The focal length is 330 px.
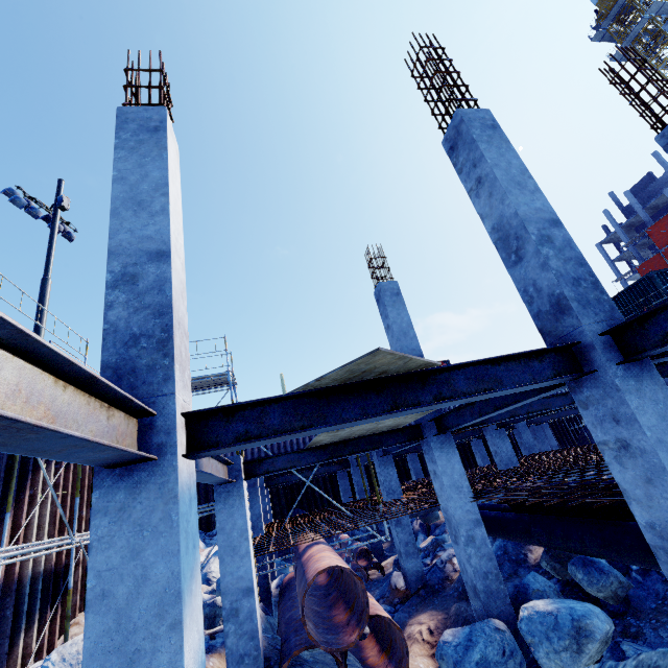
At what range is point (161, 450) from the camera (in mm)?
2699

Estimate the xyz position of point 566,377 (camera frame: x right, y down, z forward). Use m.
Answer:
(2.55, 0.48, 3.67)

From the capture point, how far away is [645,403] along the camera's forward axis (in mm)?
3520

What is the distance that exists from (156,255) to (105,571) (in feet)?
8.99

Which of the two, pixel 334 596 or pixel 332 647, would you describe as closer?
pixel 332 647

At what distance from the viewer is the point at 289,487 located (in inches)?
985

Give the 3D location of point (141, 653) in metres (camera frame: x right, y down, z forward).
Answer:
(-1.25, 2.08, 2.17)

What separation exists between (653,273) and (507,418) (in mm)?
17800

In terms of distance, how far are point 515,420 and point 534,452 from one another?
323 inches

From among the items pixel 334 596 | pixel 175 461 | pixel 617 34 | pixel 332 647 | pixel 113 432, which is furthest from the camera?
pixel 617 34

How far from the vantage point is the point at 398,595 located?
11.1m

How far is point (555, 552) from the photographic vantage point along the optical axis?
26.8 ft

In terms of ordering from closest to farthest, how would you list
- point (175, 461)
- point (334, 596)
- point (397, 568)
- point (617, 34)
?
point (175, 461)
point (334, 596)
point (397, 568)
point (617, 34)

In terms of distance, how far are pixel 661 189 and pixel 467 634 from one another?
73962mm

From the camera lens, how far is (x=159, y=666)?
7.09 feet

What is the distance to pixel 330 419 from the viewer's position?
3.27m

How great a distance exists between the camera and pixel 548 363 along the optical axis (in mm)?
3895

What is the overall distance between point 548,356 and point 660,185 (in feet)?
242

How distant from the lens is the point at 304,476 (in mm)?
16797

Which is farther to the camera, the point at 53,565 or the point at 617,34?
the point at 617,34

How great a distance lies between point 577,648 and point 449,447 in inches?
147

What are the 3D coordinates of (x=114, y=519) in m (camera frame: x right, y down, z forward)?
(-1.62, 1.37, 2.46)

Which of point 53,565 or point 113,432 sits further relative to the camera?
point 53,565
